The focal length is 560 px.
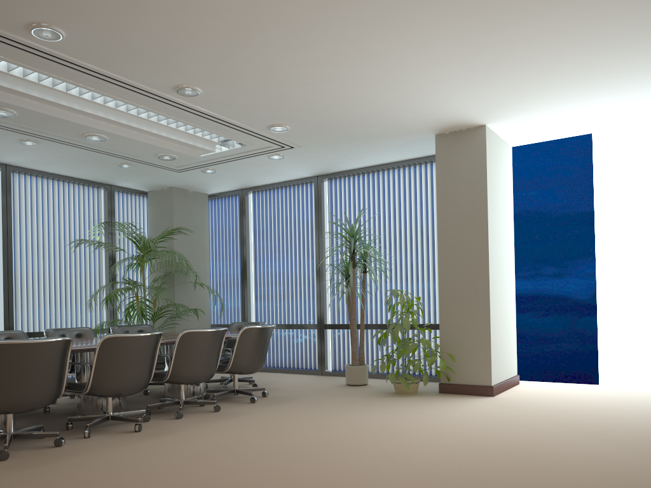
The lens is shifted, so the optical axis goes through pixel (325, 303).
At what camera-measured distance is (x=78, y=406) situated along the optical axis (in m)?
5.65

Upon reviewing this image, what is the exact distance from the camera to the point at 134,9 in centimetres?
372

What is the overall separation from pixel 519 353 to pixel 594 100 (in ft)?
89.8

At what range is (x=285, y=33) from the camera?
4.08 meters

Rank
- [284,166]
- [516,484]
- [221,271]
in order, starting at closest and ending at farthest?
[516,484]
[284,166]
[221,271]

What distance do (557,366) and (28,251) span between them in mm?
28821

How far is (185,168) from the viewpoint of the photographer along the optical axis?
7844 millimetres

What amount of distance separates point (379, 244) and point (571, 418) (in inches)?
139

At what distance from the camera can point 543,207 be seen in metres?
31.0

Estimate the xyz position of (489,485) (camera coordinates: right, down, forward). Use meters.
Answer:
(0.94, 1.04, 3.21)

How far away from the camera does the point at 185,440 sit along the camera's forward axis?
4.49 meters

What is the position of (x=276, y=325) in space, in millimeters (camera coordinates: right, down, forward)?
(-781, 354, 9006)

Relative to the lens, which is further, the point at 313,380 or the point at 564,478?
the point at 313,380

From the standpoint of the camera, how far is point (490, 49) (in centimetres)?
442

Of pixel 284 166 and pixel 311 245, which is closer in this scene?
pixel 284 166

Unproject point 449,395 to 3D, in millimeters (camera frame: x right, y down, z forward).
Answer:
(1410, 1049, 6392)

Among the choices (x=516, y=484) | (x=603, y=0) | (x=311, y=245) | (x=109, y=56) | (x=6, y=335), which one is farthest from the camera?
(x=311, y=245)

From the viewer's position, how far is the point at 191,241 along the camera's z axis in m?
9.36

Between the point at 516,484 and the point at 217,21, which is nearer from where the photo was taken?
the point at 516,484

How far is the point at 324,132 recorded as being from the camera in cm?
642

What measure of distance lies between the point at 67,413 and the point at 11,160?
3.68 meters

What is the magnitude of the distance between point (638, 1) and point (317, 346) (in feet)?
19.7

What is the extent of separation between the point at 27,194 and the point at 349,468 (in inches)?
258
